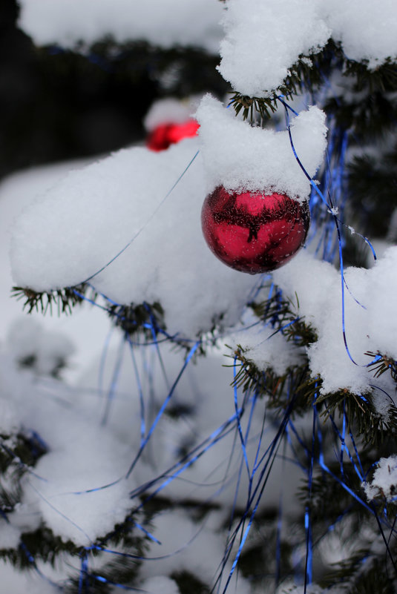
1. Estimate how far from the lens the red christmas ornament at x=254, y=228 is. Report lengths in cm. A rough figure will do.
About 36 centimetres from the camera.
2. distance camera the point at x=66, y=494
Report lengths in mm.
Roughly 458 millimetres from the viewpoint.
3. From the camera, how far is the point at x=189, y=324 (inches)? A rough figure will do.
Somewhere near 18 inches.
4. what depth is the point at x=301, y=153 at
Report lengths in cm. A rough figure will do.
Maybe 36 centimetres.
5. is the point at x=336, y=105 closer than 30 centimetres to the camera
nope
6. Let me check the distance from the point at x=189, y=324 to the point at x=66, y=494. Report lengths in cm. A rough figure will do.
16 centimetres or so.
